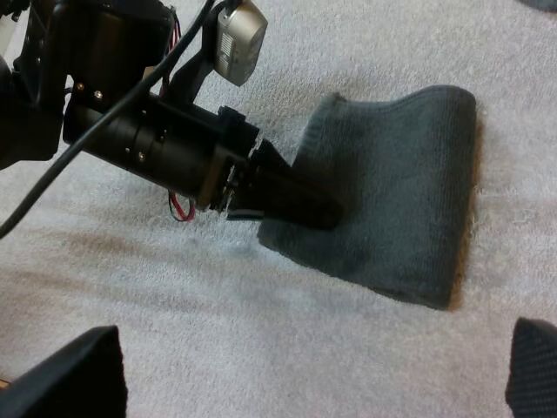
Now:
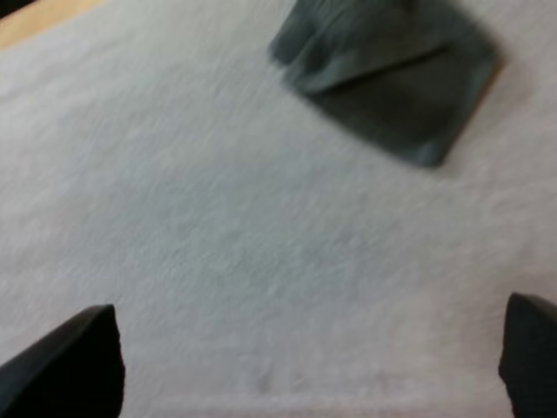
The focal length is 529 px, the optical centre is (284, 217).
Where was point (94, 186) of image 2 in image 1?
out of view
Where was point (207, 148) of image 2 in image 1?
out of view
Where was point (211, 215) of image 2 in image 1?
[325, 20]
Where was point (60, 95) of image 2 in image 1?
out of view
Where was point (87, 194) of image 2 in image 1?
out of view
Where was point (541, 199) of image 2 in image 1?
out of view
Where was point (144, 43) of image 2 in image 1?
out of view
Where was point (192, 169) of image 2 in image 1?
out of view
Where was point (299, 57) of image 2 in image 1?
out of view
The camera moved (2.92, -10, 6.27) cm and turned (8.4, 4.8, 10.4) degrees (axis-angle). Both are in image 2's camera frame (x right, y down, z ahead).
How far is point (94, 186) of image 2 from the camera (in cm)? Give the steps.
Match in image 1: out of view, so can't triangulate
Depth ≈ 49.8 cm
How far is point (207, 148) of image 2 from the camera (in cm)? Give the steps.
Match in image 1: out of view, so can't triangulate
Depth ≈ 44.5 cm
